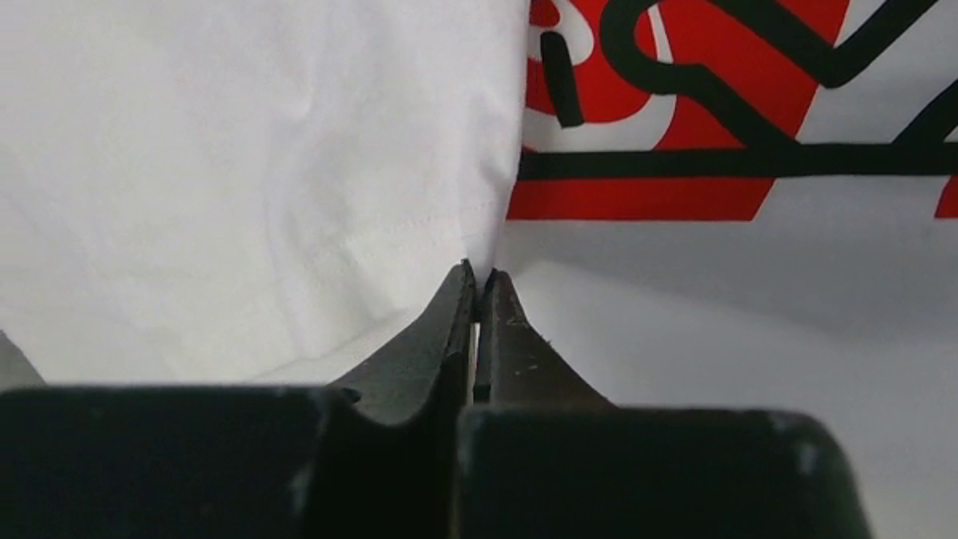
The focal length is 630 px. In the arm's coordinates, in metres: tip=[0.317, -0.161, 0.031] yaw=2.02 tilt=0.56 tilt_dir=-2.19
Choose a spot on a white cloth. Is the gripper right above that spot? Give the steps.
White cloth: pixel (264, 21)
Going straight down, the gripper lands at: (507, 251)
Gap right in the image: about -0.064 m
Gap up in the image: about 0.055 m
Image right, in the arm's axes = (cos(yaw), sin(yaw)) = (cos(2.02), sin(2.02)) = (-0.434, 0.901)
Image up, in the arm's axes = (-sin(yaw), cos(yaw)) = (-0.901, -0.434)
Move = gap right * image right + gap up * image up = -0.064 * (-0.434, 0.901) + 0.055 * (-0.901, -0.434) = (-0.022, -0.082) m
Goal = tip + move = (0.317, -0.161) + (-0.022, -0.082) = (0.295, -0.243) m
Length of the move = sqrt((-0.022)^2 + (-0.082)^2) = 0.085 m
Lined up (within 0.02 m)? 0.085 >= 0.02, so no
